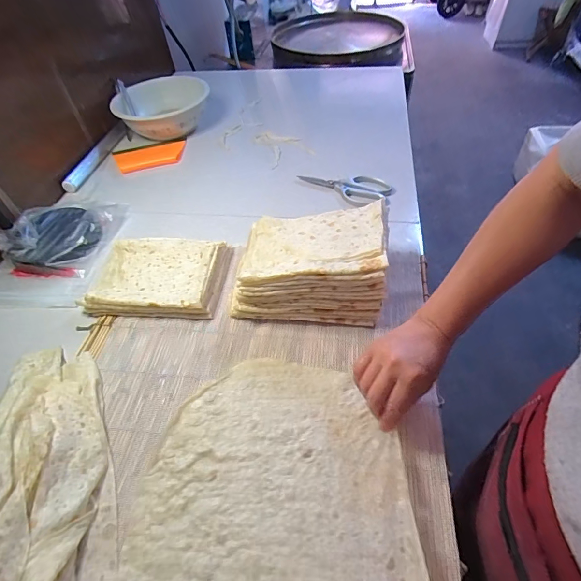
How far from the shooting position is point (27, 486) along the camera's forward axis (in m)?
0.391

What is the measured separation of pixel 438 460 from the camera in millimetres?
426

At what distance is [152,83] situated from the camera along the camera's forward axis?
88.8 centimetres

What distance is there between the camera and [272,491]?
16.32 inches

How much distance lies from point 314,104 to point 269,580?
68.57 inches

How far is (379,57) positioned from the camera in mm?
1335

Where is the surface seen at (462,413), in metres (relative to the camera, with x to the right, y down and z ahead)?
(0.668, 0.476, 1.419)

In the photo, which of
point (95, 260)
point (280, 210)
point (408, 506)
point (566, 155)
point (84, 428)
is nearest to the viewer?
point (566, 155)

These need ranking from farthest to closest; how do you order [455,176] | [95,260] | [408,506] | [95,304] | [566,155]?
[455,176] → [95,260] → [95,304] → [408,506] → [566,155]

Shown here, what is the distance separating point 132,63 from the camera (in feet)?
3.757

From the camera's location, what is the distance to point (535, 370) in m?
1.478

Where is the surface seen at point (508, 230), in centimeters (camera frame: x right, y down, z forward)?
(23.4, -6.5, 39.2)

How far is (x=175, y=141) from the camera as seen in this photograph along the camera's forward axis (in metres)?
0.921

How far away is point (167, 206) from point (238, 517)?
1.909 feet

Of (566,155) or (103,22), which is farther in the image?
(103,22)

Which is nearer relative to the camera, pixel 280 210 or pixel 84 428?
pixel 84 428

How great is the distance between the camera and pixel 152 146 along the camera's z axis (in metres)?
0.895

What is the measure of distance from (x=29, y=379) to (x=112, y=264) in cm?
23.3

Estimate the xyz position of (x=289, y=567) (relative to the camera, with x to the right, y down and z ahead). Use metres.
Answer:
(-0.001, 0.280, 0.369)

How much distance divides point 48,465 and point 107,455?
6.0cm

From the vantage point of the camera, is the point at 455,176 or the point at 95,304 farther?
the point at 455,176

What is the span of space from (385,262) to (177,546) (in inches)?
15.94

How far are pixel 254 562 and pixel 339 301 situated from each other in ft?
1.059
